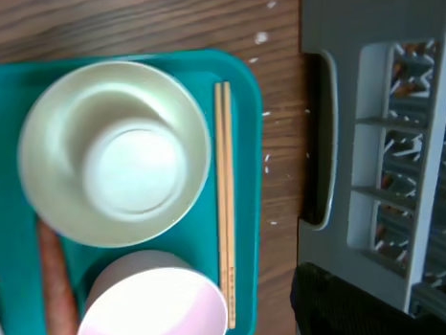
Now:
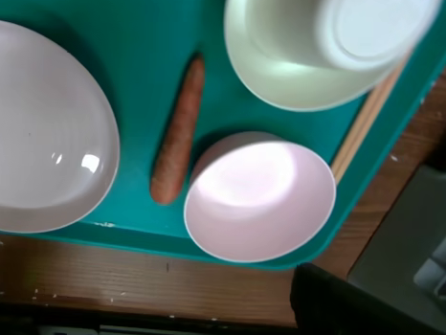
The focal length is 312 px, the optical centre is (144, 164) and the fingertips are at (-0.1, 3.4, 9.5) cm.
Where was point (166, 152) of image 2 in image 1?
[49, 309]
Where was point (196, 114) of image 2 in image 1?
[62, 264]
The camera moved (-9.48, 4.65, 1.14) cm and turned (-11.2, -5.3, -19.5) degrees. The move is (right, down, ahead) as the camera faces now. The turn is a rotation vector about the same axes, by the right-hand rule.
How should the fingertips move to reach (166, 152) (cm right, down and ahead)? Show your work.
In image 1: (49, 309)
Lens distortion: small
Without the rotation = (49, 309) rotated by (11.2, 5.3, 19.5) degrees = (54, 207)
Parallax in x = 54 - 166 = -112 px
Pixels from centre = 54 - 144 = -90 px
Depth = (focal length · move right - pixels from centre · move ahead) / parallax = (312 · (-9.48) - (-90) · 1.14) / (-112) = (-2957.76 - (-102.6)) / (-112) = -2855.16 / (-112) = 25.5 cm
Right of the camera = (x - centre x) · depth / focal length = (166 - 144) · 25.5 / 312 = 1.8 cm
Down from the camera = (y - centre y) · depth / focal length = (152 - 164) · 25.5 / 312 = -1.0 cm
From the fingertips = (right, down, depth) - fingertips = (1.8, -1.0, 25.5) - (-0.1, 3.4, 9.5) = (1.9, -4.4, 16.0) cm
Would the fingertips close on that exact spot? no
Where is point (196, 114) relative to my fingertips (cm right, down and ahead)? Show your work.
In image 1: (62, 264)
Lens distortion: small
Without the rotation = (62, 264) rotated by (11.2, 5.3, 19.5) degrees = (77, 173)
Parallax in x = 77 - 196 = -119 px
Pixels from centre = 77 - 144 = -67 px
Depth = (focal length · move right - pixels from centre · move ahead) / parallax = (312 · (-9.48) - (-67) · 1.14) / (-119) = (-2957.76 - (-76.38)) / (-119) = -2881.38 / (-119) = 24.2 cm
Right of the camera = (x - centre x) · depth / focal length = (196 - 144) · 24.2 / 312 = 4.0 cm
Down from the camera = (y - centre y) · depth / focal length = (114 - 164) · 24.2 / 312 = -3.9 cm
From the fingertips = (right, down, depth) - fingertips = (4.0, -3.9, 24.2) - (-0.1, 3.4, 9.5) = (4.1, -7.3, 14.7) cm
Would the fingertips close on that exact spot? no
